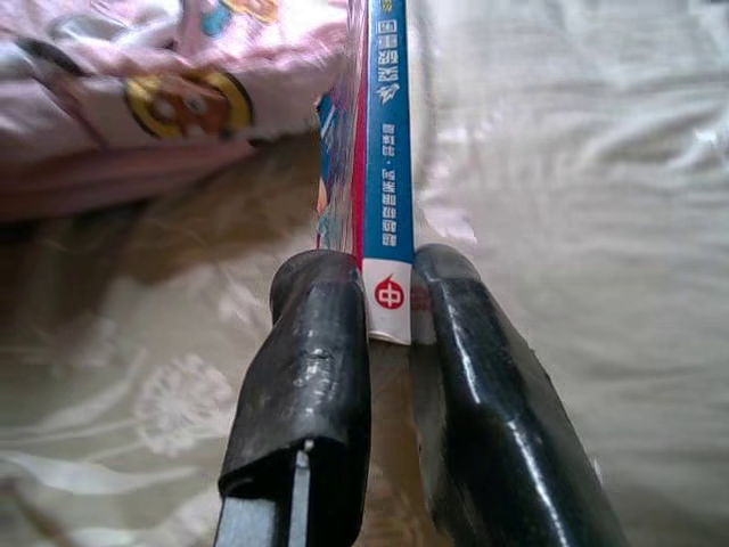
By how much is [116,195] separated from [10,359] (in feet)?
0.37

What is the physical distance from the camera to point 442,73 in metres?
0.41

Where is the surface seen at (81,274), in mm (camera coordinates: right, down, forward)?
(-179, 5, 288)

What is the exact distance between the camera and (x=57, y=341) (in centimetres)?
26.6

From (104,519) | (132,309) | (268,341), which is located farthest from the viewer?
(132,309)

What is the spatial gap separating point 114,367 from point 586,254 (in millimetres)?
297

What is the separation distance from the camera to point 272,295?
8.2cm

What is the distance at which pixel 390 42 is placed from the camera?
0.12 metres

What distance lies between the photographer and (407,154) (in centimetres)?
10.3

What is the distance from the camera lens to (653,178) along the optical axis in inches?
12.89

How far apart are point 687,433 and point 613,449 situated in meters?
0.04

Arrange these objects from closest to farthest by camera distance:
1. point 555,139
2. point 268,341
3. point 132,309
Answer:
point 268,341 < point 132,309 < point 555,139

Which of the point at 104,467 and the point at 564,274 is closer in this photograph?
the point at 104,467

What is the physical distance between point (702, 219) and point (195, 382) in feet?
1.12

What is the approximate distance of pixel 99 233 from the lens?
295 millimetres

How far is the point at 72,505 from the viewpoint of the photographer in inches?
8.73

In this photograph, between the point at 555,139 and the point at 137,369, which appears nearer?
the point at 137,369

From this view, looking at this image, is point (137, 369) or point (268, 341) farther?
point (137, 369)

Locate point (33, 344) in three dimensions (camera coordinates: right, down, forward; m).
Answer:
(-0.192, 0.046, 0.264)

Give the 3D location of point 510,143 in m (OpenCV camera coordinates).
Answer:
(0.117, -0.097, 0.355)

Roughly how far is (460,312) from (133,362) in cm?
24.6

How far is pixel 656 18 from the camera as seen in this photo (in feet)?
1.43

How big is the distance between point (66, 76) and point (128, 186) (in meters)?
0.07
